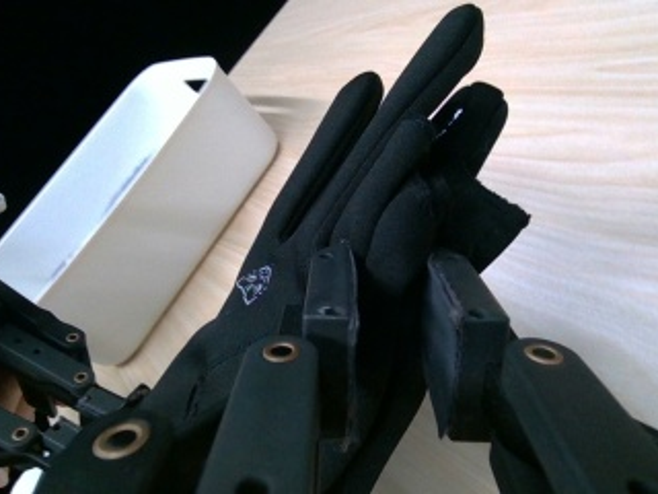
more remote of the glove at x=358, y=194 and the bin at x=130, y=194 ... the bin
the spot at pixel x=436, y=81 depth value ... 9.6 centimeters
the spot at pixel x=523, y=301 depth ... 21.7 centimeters
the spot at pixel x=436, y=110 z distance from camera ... 10.4 centimeters
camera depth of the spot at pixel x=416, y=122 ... 9.3 centimeters
